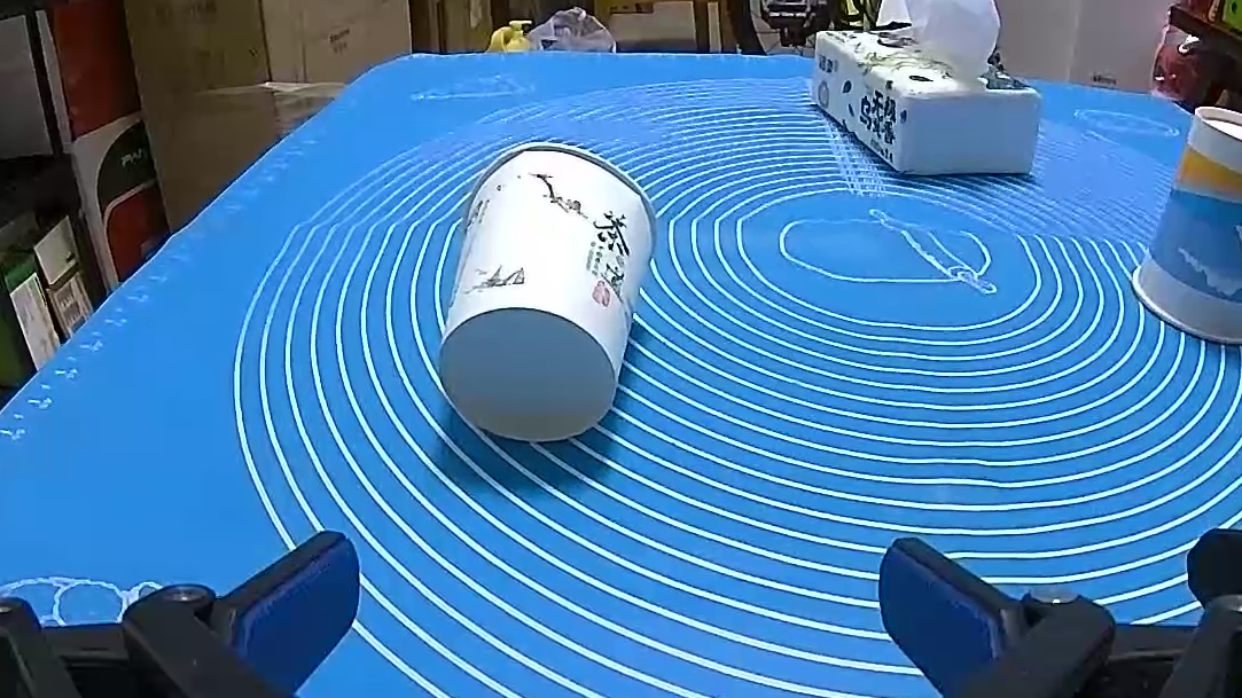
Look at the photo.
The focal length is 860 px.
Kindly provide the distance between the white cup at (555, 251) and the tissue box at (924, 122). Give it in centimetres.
26
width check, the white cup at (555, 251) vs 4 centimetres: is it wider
Yes
